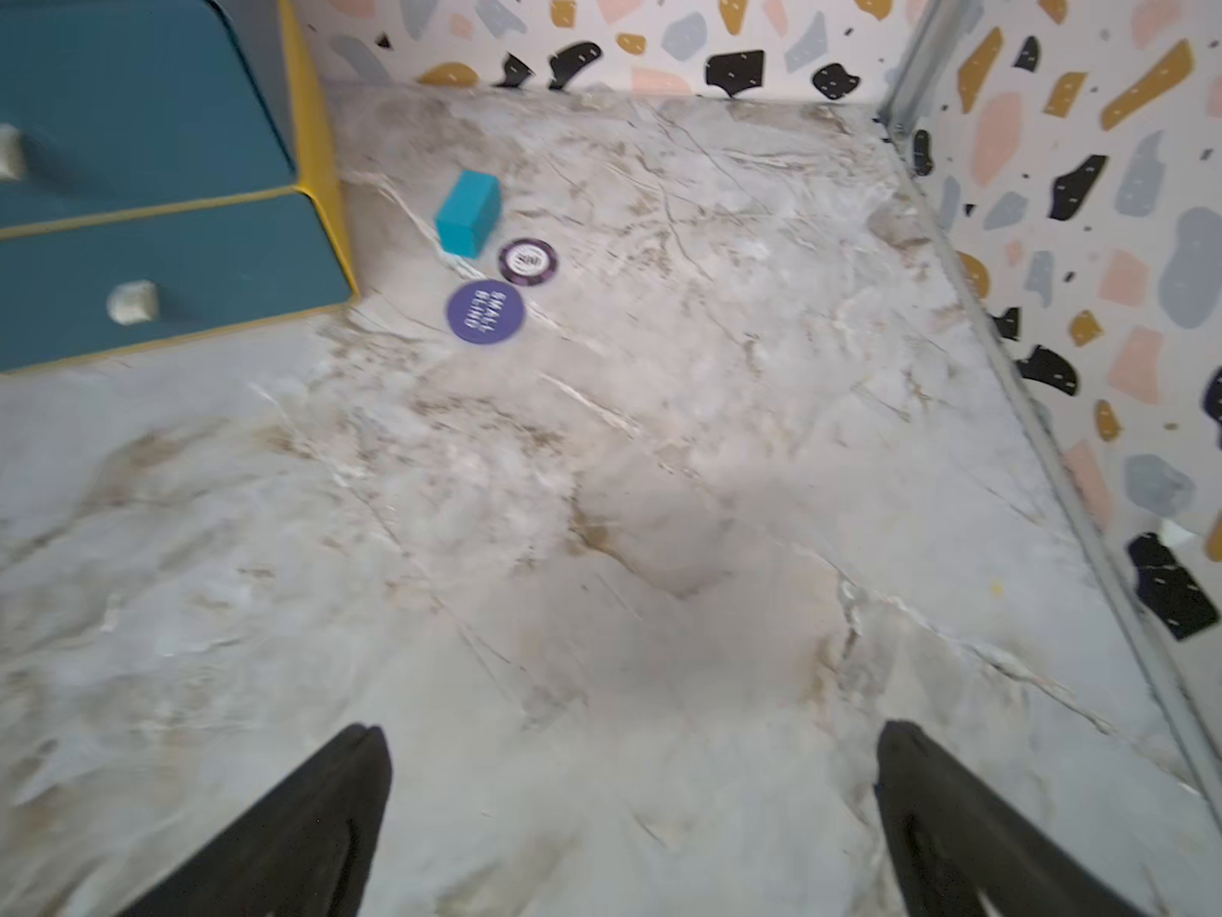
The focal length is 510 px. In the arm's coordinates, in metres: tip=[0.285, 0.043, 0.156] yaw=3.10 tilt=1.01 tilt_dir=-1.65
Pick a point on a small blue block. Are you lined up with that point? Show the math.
Small blue block: at (467, 218)
Spot straight below the gripper: (613, 770)
Error right in the picture ≈ -0.102 m
Error up in the picture ≈ 0.282 m
Picture right, in the arm's axes = (cos(yaw), sin(yaw)) = (cos(3.10), sin(3.10)) = (-0.999, 0.042)
Picture up, in the arm's axes = (-sin(yaw), cos(yaw)) = (-0.042, -0.999)
Move = error right · picture right + error up · picture up = -0.102 · (-0.999, 0.042) + 0.282 · (-0.042, -0.999) = (0.090, -0.286) m
Goal = tip + move = (0.285, 0.043) + (0.090, -0.286) = (0.375, -0.243) m
Distance to move = √(0.090² + (-0.286)²) = 0.300 m
Lined up (within 0.02 m)? 0.300 ≥ 0.02, so no
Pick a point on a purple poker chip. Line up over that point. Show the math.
Purple poker chip: at (487, 310)
Spot straight below the gripper: (613, 770)
Error right in the picture ≈ -0.086 m
Error up in the picture ≈ 0.231 m
Picture right, in the arm's axes = (cos(yaw), sin(yaw)) = (cos(3.10), sin(3.10)) = (-0.999, 0.042)
Picture up, in the arm's axes = (-sin(yaw), cos(yaw)) = (-0.042, -0.999)
Move = error right · picture right + error up · picture up = -0.086 · (-0.999, 0.042) + 0.231 · (-0.042, -0.999) = (0.076, -0.234) m
Goal = tip + move = (0.285, 0.043) + (0.076, -0.234) = (0.361, -0.191) m
Distance to move = √(0.076² + (-0.234)²) = 0.246 m
Already lined up (within 0.02 m)? 0.246 ≥ 0.02, so no
